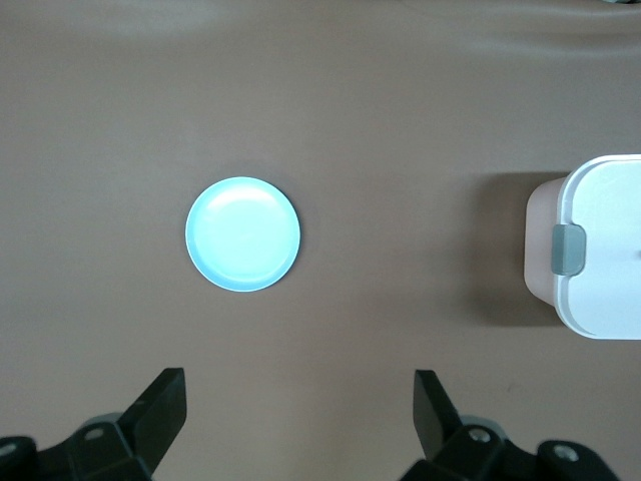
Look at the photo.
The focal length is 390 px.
To bring the white box seen at 600,251 to the empty light-blue plate seen at 241,233, is the motion to the right or to the left in the image? Answer: left
Please say whether the empty light-blue plate seen at 241,233 is narrow enough for gripper fingers that open to 0.4m. Answer: yes
